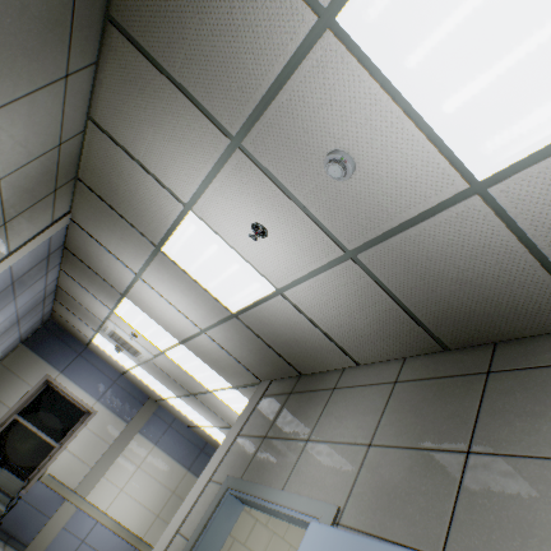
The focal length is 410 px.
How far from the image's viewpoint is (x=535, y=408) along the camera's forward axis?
1.96 m

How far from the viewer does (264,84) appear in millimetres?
2011

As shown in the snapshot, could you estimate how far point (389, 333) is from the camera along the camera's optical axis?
9.91ft

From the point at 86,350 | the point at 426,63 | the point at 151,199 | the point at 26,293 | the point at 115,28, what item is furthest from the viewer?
the point at 86,350

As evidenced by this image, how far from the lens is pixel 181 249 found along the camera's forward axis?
3.89 m

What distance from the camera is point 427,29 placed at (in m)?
1.40

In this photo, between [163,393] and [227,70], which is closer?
[227,70]

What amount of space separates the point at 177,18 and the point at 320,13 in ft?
2.71

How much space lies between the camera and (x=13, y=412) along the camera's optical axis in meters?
9.37

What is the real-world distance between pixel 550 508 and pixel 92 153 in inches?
148

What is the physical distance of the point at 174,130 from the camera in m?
2.69

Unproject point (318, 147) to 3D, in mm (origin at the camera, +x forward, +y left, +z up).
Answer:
(2111, -236, 695)

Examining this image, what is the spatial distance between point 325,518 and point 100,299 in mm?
5058

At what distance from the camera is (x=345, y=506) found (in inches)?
104

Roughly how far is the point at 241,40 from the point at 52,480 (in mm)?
9932

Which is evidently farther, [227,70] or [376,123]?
[227,70]

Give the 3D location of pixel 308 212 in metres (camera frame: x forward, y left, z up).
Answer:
(2.56, -0.22, 0.41)

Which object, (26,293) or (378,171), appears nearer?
(378,171)

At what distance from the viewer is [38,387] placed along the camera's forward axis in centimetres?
960

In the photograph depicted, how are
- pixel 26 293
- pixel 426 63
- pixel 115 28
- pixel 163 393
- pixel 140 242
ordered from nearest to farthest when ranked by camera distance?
pixel 426 63 < pixel 115 28 < pixel 140 242 < pixel 26 293 < pixel 163 393

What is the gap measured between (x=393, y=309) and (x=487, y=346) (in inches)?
25.0

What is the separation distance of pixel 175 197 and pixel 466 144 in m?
2.32

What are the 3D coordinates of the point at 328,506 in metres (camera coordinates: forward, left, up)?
(2.72, -0.35, -1.43)
